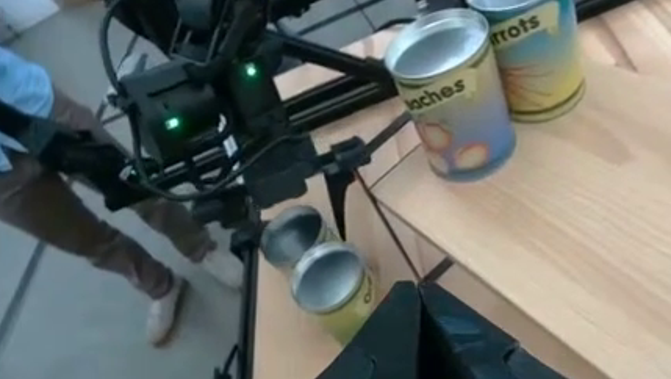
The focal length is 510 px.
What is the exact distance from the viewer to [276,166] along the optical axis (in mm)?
452

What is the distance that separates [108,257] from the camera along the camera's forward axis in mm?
1665

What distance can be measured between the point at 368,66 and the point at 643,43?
34.2 cm

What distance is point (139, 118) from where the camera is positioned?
0.443 m

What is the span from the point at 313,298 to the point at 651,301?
0.256 m

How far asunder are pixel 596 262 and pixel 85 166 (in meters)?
0.723

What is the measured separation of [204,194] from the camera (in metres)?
0.482

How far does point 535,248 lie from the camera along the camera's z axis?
0.305m

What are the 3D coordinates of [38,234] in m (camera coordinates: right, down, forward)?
(-0.827, 0.126, 1.460)

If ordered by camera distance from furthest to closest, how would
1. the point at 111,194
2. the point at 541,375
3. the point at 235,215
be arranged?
the point at 111,194 > the point at 235,215 > the point at 541,375

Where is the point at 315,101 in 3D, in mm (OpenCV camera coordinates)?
(-29, -132, 772)

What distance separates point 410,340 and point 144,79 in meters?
0.419

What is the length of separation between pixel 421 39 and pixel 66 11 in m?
5.836

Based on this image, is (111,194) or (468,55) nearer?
(468,55)

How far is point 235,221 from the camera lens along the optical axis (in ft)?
1.648

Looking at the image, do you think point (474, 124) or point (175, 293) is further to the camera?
point (175, 293)

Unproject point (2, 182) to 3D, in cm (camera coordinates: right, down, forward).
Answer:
(-79.9, -1.5, 127.0)

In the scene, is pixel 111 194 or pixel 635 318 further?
pixel 111 194

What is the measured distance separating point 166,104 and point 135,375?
1562 millimetres

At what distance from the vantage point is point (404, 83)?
1.059 feet

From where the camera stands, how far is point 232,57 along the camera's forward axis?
44.6 cm

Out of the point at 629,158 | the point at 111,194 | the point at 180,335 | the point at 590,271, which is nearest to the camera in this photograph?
the point at 590,271

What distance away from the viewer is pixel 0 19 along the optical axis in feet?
16.981
